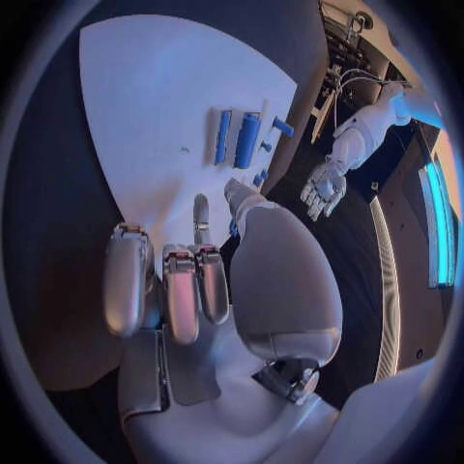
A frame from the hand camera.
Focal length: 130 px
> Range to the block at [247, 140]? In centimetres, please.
That's 15.8 cm.
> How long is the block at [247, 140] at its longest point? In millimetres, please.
66 mm, roughly.
